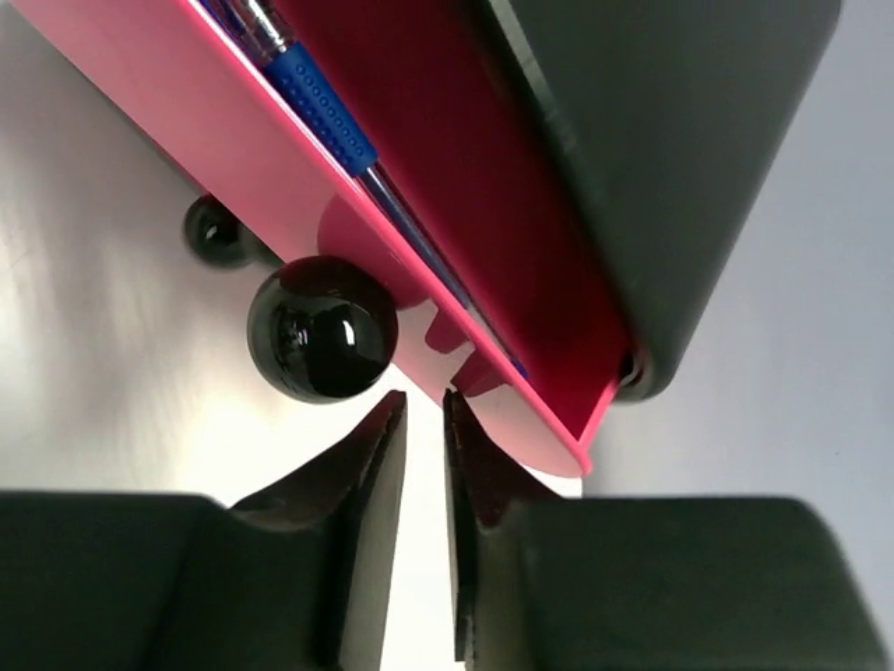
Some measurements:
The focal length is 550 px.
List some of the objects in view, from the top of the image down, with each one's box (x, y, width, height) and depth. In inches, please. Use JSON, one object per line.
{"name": "black glossy ball", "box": [183, 194, 68, 74], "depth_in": 7.9}
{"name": "black glossy ball", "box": [247, 256, 151, 147], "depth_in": 4.6}

